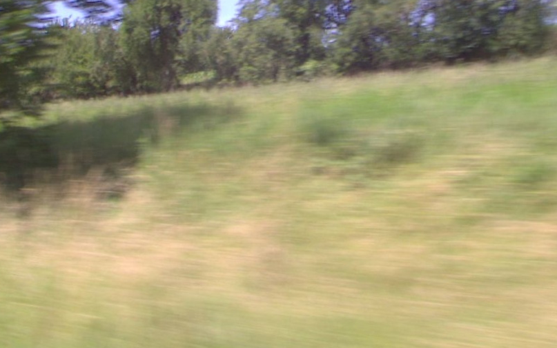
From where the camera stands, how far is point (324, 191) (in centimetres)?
912

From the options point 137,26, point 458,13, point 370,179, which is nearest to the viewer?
point 370,179

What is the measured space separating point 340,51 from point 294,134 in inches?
920

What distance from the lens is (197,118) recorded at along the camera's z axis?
14.3m

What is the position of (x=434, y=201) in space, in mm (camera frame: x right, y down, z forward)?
(1852, 316, 8162)

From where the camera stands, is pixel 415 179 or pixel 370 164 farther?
pixel 370 164

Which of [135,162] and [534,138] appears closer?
[534,138]

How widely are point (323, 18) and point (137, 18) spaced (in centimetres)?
1293

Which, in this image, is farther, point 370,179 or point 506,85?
point 506,85

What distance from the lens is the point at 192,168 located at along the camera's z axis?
1036 cm

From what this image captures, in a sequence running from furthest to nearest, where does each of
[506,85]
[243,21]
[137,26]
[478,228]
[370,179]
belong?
1. [137,26]
2. [243,21]
3. [506,85]
4. [370,179]
5. [478,228]

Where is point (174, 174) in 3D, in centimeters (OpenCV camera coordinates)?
(-166, 0, 1075)

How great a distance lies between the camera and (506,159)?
781 centimetres

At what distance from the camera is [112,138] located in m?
12.5

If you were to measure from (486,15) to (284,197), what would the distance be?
23139 mm

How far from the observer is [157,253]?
591 cm

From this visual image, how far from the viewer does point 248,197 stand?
9.24 m

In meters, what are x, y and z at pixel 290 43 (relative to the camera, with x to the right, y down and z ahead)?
(0.57, -6.30, 33.94)

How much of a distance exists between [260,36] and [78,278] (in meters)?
29.1

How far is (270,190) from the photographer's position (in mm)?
8858

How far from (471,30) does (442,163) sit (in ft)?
74.8

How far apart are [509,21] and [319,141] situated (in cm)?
2103

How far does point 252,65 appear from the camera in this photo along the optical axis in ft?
114
